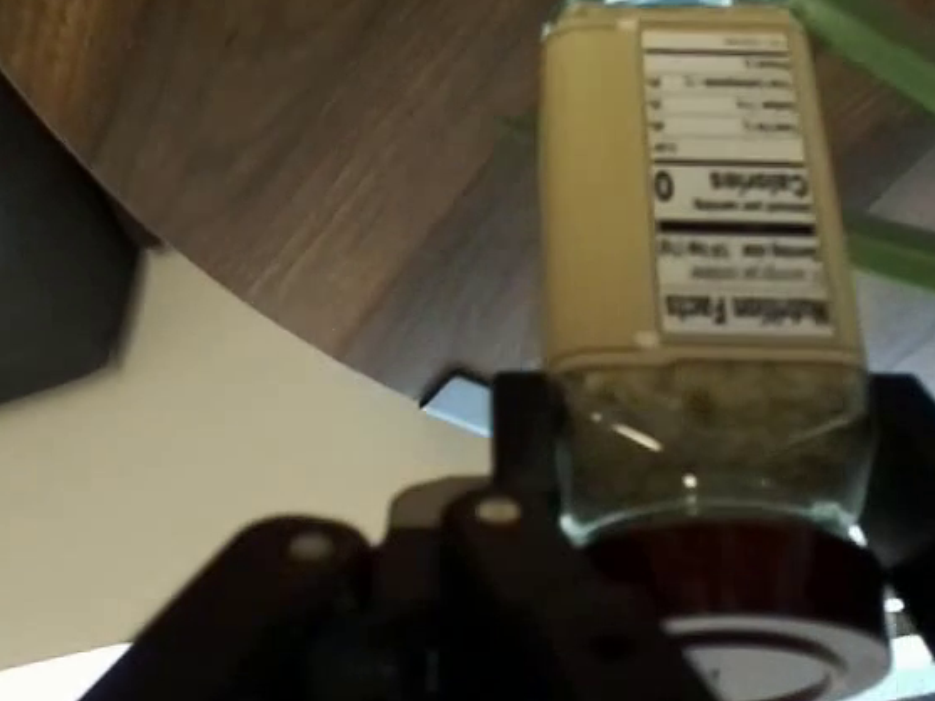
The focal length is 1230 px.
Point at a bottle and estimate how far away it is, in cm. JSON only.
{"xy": [702, 327], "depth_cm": 15.8}
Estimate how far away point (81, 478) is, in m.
1.137
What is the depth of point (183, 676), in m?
0.099
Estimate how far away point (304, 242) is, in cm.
45.8
